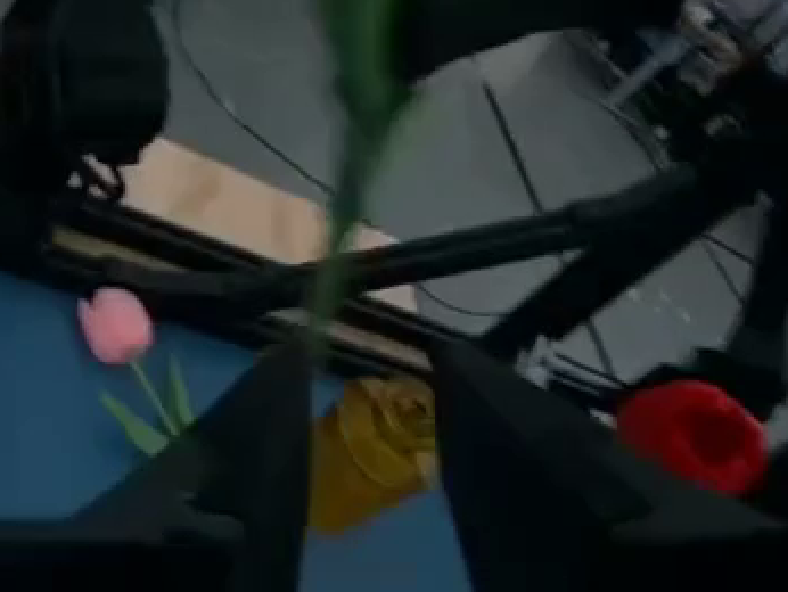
Would the stem at pixel 142,379 sit on the right once the photo is rotated through 180 degrees?
yes

With the photo rotated by two full turns, is the yellow vase at pixel 376,463 to the right or left of the pink tulip at pixel 112,313?
right

Suppose a toss meant for the yellow vase at pixel 376,463 hit the stem at pixel 142,379 instead. Did it go wide to the right or left of the target, as seen by the camera?
left

